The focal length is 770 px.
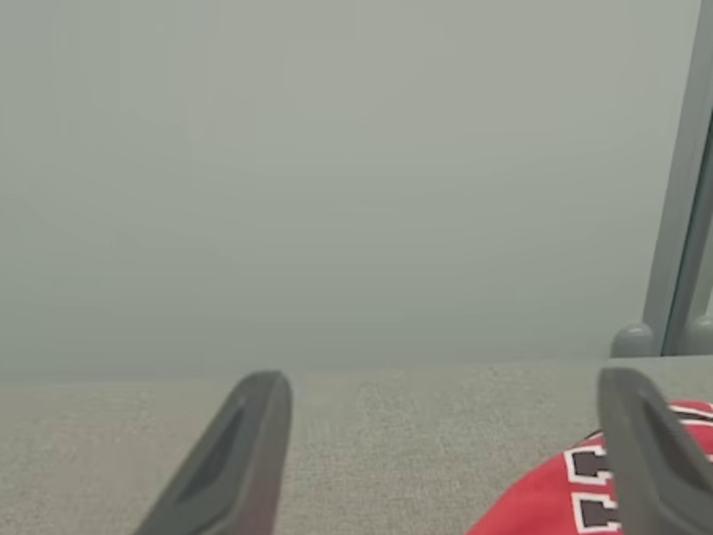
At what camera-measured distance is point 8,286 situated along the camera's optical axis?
65.2cm

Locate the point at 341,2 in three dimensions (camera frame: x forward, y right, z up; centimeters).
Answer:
(58.4, -0.9, 19.1)

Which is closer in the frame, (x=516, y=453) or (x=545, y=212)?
(x=516, y=453)

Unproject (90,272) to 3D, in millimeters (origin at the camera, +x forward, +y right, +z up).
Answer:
(652, -211, -5)

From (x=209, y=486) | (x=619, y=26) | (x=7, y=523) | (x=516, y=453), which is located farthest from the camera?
(x=619, y=26)

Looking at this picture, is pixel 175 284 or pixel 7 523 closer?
pixel 7 523

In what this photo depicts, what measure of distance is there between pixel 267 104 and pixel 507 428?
1.165ft

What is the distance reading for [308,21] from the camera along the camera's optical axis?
1.926 ft

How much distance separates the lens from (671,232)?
67.6cm

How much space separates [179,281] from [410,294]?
193 millimetres

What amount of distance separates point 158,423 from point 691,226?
52.5cm

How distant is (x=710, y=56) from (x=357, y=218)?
31.8cm

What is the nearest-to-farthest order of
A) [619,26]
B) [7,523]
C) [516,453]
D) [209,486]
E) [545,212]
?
1. [209,486]
2. [7,523]
3. [516,453]
4. [619,26]
5. [545,212]

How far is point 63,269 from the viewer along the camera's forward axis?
2.131 ft

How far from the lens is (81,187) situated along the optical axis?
0.625 m

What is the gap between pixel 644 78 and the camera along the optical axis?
616 millimetres

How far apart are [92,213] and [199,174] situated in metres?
0.089

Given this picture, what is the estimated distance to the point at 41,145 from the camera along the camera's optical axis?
2.005 feet

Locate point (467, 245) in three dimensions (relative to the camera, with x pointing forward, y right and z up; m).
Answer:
(0.664, 0.096, 0.019)

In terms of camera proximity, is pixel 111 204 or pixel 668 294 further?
pixel 668 294

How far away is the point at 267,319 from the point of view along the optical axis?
67.8cm

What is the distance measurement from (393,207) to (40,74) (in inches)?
10.76

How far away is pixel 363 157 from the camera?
24.74 inches
